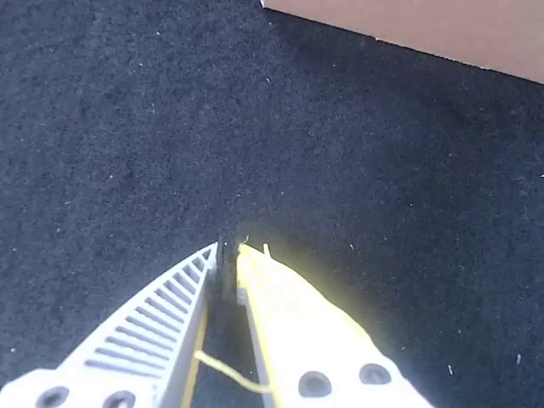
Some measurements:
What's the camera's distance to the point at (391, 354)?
0.136 m.

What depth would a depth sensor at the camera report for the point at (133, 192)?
0.144 m.

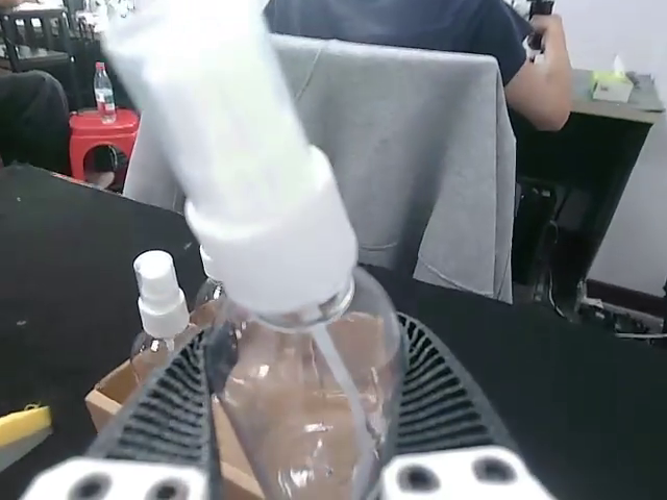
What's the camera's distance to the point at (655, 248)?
1.406 m.

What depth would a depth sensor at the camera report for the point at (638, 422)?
0.334 m.

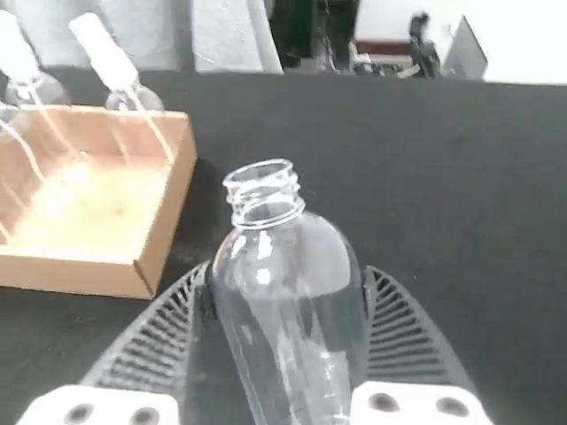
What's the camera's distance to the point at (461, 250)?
0.307 m.

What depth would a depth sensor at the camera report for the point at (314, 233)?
0.113 m.

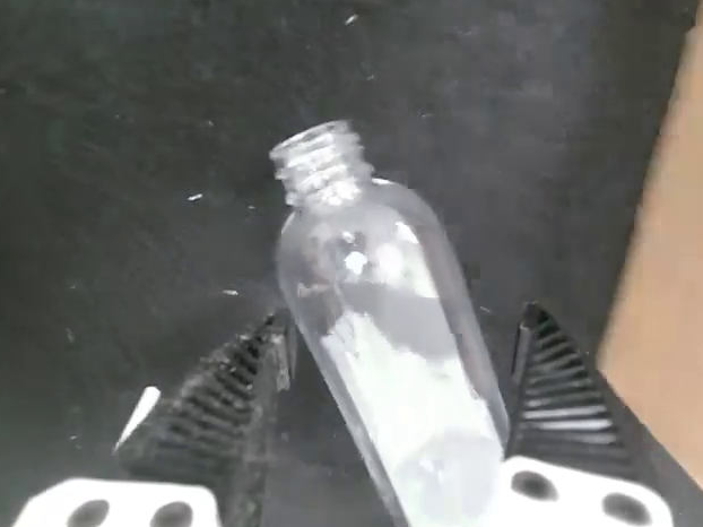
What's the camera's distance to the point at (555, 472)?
0.078 m.

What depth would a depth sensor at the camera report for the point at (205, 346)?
0.154 m.

